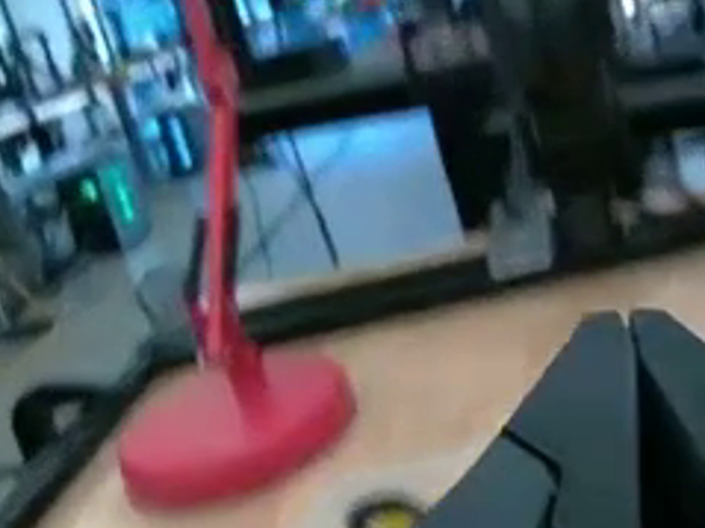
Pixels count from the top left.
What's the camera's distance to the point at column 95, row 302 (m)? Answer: 4.918 m
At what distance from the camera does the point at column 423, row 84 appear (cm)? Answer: 122.7 cm
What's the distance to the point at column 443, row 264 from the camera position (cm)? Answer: 86.7 cm
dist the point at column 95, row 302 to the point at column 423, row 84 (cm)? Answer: 393.1 cm
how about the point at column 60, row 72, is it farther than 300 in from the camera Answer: No
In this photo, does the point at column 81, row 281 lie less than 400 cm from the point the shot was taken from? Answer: No
